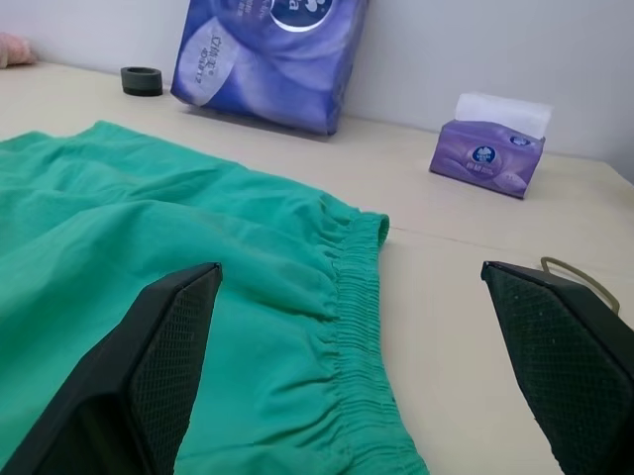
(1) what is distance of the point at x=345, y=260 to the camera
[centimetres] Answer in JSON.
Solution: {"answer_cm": 27}
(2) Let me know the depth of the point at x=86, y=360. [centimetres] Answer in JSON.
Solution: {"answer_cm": 6}
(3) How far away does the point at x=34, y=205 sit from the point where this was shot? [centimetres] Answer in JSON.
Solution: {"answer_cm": 27}
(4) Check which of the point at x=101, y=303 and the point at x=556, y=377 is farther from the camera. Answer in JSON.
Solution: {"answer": "point at x=101, y=303"}
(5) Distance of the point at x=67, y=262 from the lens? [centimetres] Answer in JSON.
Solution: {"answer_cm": 20}
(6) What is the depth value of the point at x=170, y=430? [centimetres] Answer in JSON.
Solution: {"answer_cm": 7}
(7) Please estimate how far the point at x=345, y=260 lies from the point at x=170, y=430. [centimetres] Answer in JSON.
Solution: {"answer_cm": 21}
